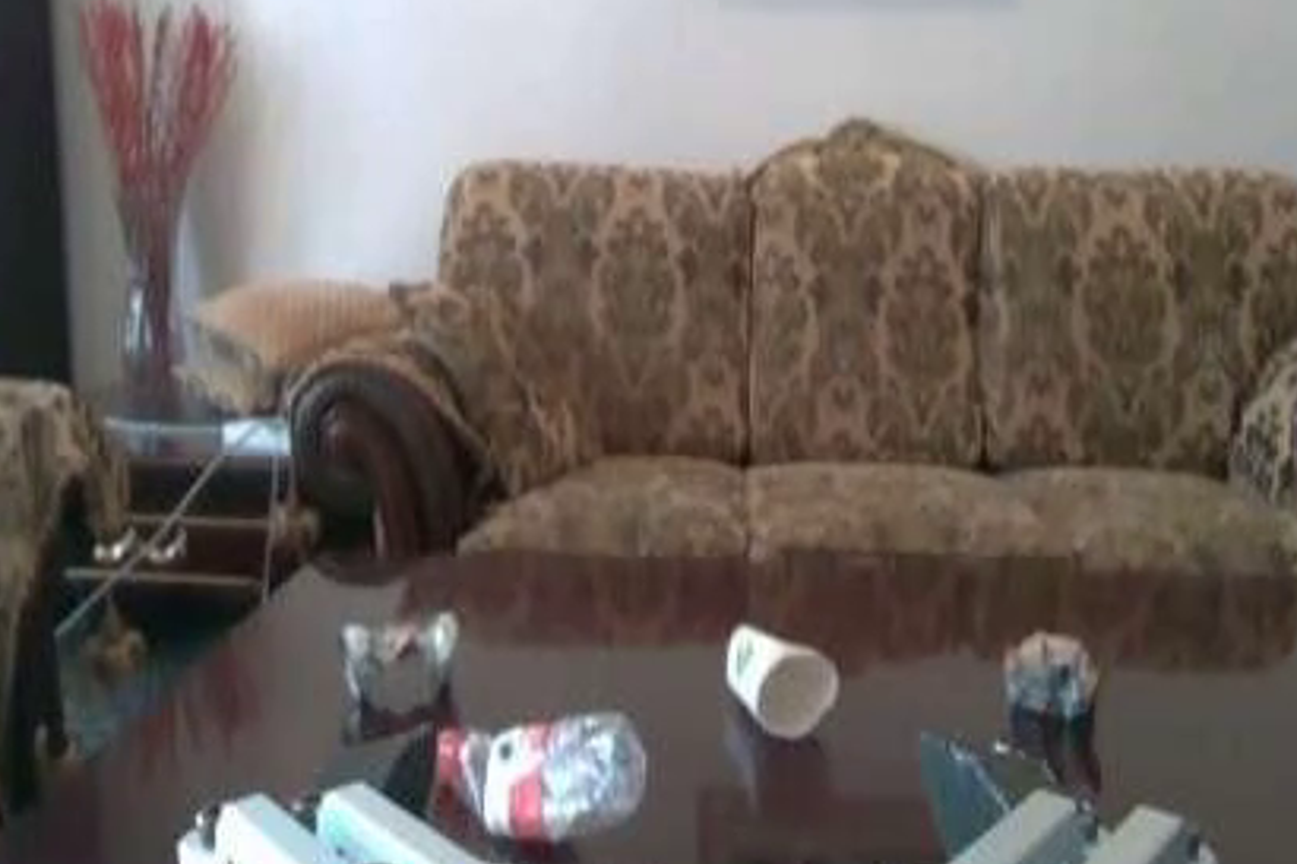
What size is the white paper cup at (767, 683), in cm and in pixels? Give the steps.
Real span ≈ 9.8 cm
Edge pixels: (729, 668), (829, 707)
Span in the image = √((829 - 729)² + (707 - 668)²) = 107 px
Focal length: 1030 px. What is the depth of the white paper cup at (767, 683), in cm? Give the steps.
Distance from the camera = focal length · real span / span in the image = 1030 · 9.8 / 107 = 94.3 cm
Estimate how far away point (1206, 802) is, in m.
0.84
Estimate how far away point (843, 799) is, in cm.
84.5
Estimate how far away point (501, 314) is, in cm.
217.2
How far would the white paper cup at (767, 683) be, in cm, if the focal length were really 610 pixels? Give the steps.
Distance from the camera = focal length · real span / span in the image = 610 · 9.8 / 107 = 55.9 cm
